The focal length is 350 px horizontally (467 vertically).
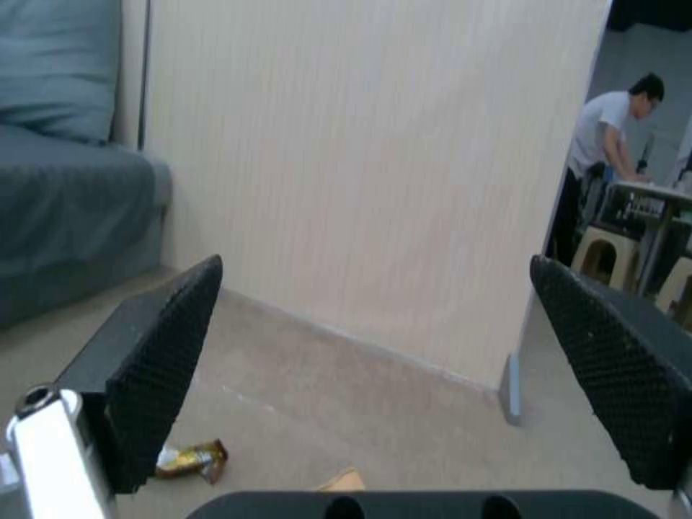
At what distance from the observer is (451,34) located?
0.968 metres

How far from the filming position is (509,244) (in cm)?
104.7

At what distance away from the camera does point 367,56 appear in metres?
1.023

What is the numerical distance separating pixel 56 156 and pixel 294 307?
0.711m

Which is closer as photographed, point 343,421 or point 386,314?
point 343,421

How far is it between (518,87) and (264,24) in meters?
0.752

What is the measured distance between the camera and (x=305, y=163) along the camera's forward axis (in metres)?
1.116

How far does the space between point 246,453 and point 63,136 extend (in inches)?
35.19

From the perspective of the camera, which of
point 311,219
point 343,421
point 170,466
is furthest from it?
point 311,219

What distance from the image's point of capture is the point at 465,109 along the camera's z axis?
1.001m

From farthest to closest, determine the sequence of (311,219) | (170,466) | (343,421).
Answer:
(311,219) > (343,421) > (170,466)

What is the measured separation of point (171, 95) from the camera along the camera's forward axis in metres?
1.150

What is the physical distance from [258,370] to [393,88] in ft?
2.319

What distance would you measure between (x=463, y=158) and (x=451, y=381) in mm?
529

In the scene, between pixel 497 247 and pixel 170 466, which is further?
pixel 497 247

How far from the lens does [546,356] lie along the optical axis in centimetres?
154.0

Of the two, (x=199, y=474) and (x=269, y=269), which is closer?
(x=199, y=474)

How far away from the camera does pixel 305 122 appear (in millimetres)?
1091

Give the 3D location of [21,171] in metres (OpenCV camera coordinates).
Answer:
(-0.668, -0.142, 0.717)

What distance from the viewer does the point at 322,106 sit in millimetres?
1073

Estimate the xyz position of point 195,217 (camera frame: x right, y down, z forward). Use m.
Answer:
(-0.522, -0.121, 1.218)

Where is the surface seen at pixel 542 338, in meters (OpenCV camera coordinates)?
(0.963, 0.274, 1.707)

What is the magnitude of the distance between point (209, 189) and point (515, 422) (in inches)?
43.59
